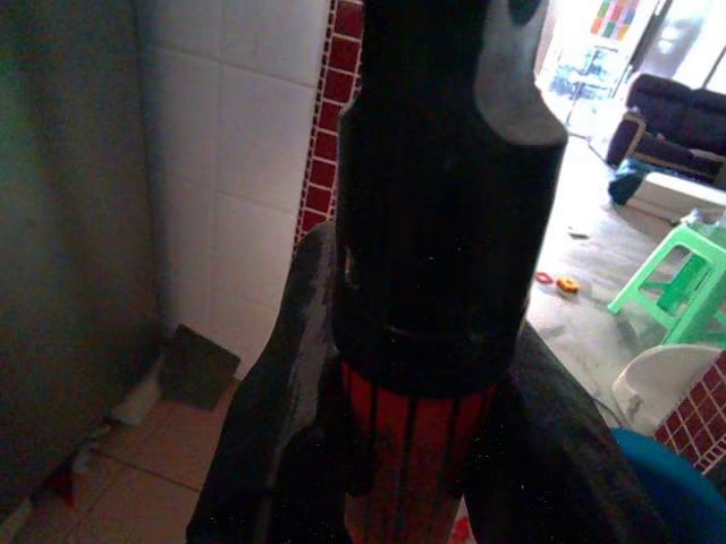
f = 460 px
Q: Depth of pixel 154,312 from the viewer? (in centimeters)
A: 98.3 cm
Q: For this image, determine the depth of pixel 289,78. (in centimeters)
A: 78.9 cm
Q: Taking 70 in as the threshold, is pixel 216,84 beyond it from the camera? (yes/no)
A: No
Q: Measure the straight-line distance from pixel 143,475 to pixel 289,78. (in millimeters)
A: 801 mm
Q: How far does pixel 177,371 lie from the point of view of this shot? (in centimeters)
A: 106.9 cm
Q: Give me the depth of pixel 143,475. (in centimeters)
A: 91.1 cm
